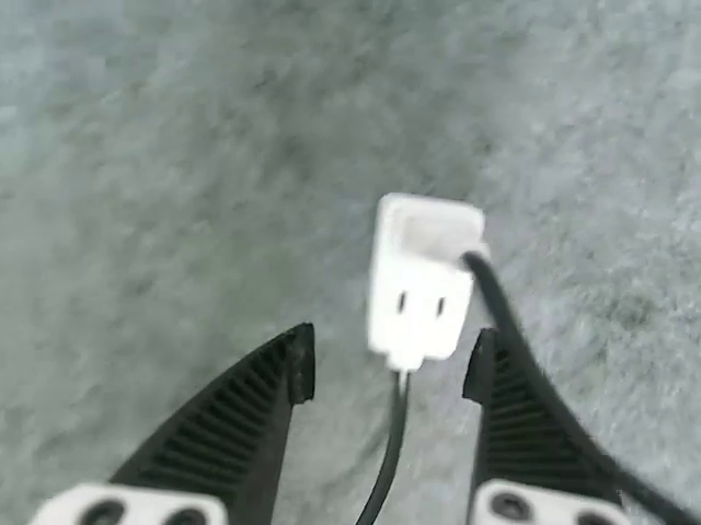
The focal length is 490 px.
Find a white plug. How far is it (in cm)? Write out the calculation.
Pixel: (420, 283)
Opposite edges: (415, 368), (435, 198)
Size in pixels = √((435 − 415)² + (368 − 198)²) = 171 px
Actual size ≈ 5.6 cm
Depth = focal length × actual size / size in pixels = 490 × 5.6 / 171 = 16.0 cm
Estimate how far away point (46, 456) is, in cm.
17.9
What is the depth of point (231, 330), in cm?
17.2
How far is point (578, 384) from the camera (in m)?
0.181
